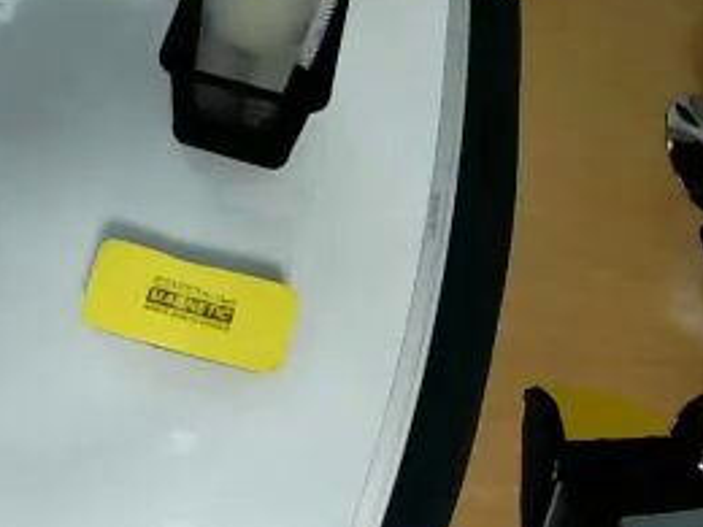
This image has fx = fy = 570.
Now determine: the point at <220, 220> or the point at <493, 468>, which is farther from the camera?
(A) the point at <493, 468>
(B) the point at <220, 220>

(A)

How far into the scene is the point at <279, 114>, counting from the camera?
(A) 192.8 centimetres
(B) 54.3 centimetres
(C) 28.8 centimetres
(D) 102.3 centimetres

(C)

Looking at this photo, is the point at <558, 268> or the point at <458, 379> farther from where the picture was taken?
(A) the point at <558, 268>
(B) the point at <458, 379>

(A)

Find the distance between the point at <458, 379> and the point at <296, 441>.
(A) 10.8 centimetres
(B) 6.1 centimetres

(A)

